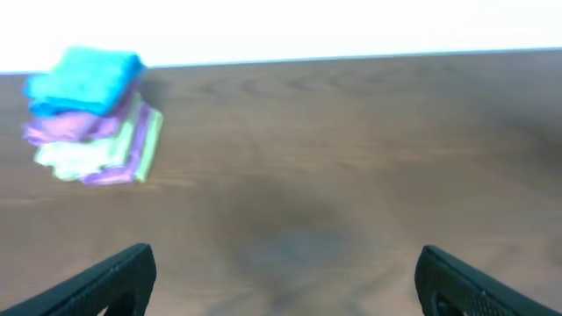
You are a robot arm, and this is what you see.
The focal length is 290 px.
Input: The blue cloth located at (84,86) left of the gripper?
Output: yes
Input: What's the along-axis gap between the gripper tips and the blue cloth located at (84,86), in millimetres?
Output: 334 millimeters
